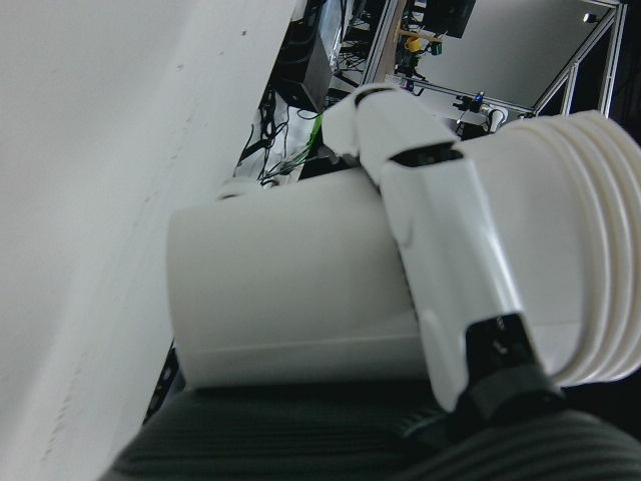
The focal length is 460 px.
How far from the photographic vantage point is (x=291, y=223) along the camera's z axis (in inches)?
4.41

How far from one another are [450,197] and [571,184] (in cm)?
4.2

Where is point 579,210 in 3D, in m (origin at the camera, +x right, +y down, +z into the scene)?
(0.059, -0.008, 0.106)

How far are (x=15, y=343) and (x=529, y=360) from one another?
0.754 feet

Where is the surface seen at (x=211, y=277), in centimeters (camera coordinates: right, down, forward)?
(-2.6, 0.8, 11.0)

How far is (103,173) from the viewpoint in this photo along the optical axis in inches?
9.80

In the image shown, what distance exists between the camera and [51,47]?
190 millimetres

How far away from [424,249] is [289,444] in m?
0.04

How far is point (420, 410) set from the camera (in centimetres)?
9.5

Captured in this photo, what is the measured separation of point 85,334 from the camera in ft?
0.90

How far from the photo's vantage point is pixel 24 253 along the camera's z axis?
0.681 ft

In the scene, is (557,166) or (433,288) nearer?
(433,288)

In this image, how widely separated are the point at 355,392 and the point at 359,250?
0.109 feet

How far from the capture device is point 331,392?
0.11 m

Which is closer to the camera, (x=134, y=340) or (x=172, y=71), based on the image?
(x=172, y=71)

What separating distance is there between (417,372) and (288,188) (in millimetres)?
56

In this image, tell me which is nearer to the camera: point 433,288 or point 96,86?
point 433,288

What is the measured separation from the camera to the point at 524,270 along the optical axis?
108 mm

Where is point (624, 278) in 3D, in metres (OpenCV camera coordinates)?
(0.068, 0.008, 0.104)

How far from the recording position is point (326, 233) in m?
0.11

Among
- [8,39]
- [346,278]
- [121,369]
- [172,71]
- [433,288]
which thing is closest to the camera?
[433,288]

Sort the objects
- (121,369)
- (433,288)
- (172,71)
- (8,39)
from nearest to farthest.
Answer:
(433,288) < (8,39) < (172,71) < (121,369)

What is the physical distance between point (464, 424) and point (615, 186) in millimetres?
66
